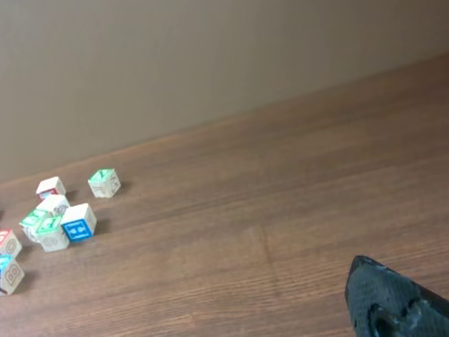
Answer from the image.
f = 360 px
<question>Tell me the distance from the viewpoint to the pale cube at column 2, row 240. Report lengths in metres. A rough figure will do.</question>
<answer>0.43 metres</answer>
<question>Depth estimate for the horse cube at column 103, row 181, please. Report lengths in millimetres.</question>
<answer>497 millimetres</answer>
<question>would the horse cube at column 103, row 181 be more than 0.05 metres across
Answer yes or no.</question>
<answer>No</answer>
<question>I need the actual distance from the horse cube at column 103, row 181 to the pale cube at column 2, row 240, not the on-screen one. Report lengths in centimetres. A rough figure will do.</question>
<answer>14 centimetres</answer>
